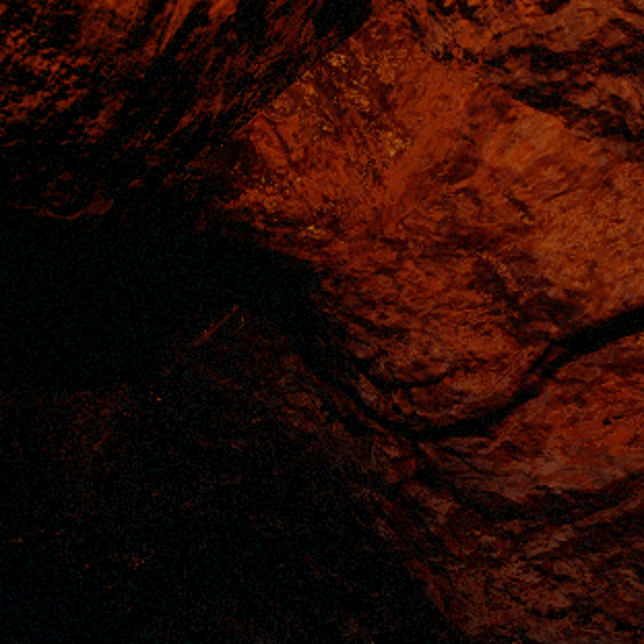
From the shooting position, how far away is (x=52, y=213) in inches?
65.1

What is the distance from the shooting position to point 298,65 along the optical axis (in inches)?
78.2

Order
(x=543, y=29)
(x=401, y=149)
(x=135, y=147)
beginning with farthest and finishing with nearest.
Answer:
1. (x=401, y=149)
2. (x=543, y=29)
3. (x=135, y=147)

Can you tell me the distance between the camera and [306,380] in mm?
2472

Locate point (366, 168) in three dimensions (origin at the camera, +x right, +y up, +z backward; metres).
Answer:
(0.11, 0.45, -2.00)

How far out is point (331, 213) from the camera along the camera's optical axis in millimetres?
1969

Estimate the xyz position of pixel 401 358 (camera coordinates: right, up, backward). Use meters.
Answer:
(0.23, -0.12, -2.10)

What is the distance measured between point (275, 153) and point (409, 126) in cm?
41

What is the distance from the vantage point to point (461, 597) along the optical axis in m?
2.22

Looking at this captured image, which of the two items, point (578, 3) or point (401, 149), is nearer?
point (578, 3)

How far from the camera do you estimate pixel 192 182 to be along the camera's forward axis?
194cm

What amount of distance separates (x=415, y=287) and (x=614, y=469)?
2.35 ft

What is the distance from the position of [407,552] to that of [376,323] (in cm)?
83

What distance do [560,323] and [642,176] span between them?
0.42 metres

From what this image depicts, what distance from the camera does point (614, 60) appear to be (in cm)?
180

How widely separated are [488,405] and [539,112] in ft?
2.72

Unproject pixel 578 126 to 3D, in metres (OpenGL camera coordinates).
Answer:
(0.67, 0.52, -1.92)

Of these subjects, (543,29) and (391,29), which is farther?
(391,29)

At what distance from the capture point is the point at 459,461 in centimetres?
208

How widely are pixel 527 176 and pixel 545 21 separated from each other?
39cm

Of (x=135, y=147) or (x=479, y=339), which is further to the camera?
(x=479, y=339)

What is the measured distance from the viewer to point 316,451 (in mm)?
2513

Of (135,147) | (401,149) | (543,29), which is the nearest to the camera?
(135,147)
